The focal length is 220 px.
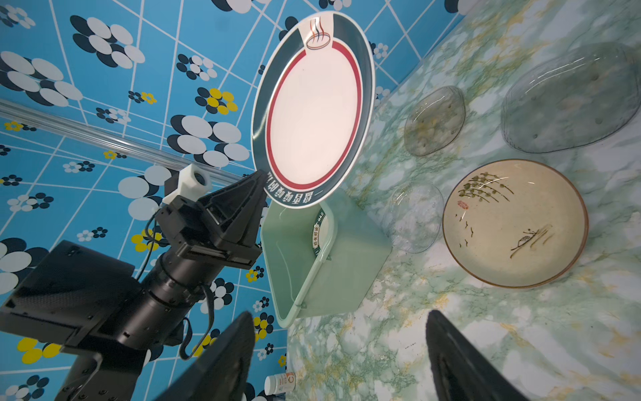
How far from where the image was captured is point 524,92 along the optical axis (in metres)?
0.38

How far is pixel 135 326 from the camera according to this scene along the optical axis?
217 mm

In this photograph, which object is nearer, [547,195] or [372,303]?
[547,195]

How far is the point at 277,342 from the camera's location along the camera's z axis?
0.84 metres

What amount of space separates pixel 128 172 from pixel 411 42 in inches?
38.55

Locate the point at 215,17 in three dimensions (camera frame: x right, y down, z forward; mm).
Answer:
(-279, -393, 527)

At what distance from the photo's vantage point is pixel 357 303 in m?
0.53

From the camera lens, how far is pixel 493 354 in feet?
1.04

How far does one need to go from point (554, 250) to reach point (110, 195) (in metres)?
1.09

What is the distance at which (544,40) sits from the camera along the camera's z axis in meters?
0.38

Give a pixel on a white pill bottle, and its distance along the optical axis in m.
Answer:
[278,384], 0.649 m

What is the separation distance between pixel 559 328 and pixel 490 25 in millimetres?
522

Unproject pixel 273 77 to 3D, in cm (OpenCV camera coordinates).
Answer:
(-7.0, -13.1, 26.3)

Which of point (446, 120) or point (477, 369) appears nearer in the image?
point (477, 369)

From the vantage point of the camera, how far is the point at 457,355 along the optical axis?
0.07 m

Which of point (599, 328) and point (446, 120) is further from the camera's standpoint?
point (446, 120)

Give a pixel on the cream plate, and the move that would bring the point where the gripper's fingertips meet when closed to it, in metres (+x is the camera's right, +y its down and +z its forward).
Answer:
(513, 222), offset (0.272, -0.014, 0.242)

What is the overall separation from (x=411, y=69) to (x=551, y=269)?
55.9 centimetres

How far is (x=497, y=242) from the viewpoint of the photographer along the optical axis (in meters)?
0.35
